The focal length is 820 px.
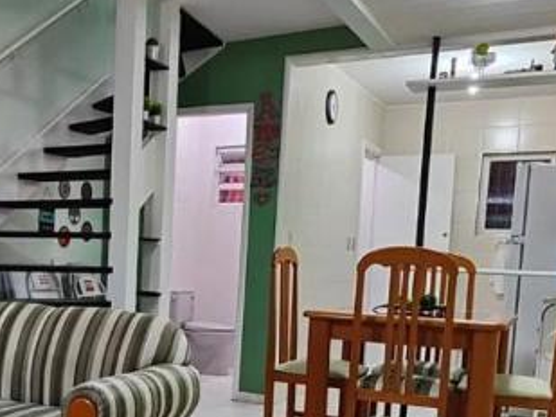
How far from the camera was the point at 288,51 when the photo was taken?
19.2 ft

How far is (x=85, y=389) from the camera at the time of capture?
2.58 meters

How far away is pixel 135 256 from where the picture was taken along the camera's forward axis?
452cm

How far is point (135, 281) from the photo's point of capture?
15.0 feet

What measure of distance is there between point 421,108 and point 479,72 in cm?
288

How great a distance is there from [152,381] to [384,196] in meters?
5.71

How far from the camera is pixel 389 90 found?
7.99 metres

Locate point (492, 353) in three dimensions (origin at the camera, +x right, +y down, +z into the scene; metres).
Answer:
(0.86, 0.63, 3.78)

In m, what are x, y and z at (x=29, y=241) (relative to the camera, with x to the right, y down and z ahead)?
(-1.53, 0.19, 4.91)

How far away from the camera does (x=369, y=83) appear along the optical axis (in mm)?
7610

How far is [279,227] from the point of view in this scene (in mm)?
5745

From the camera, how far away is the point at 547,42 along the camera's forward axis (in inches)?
258

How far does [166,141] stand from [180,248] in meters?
3.62

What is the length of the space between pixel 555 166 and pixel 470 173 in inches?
51.7

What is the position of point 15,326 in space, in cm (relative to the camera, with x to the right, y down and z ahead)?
(-110, 49, 330)

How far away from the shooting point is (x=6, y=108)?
494 cm
